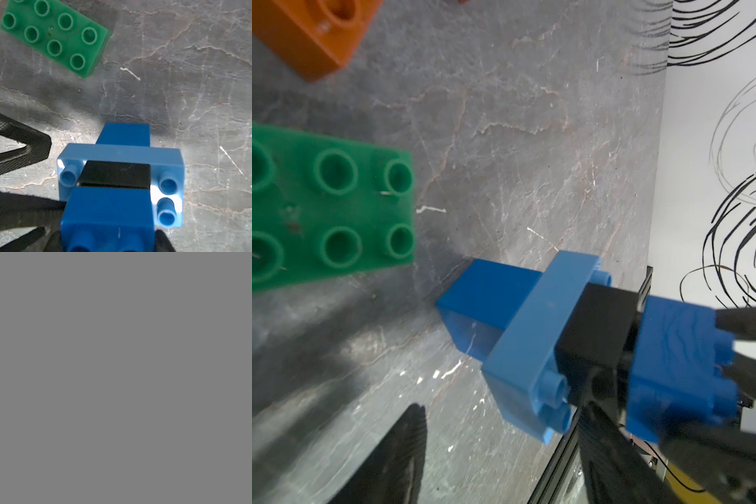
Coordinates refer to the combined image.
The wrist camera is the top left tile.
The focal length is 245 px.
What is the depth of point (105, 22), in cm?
16.3
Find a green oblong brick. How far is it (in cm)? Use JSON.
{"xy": [55, 33], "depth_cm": 15.0}
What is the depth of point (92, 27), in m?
0.146
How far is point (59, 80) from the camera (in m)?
0.177
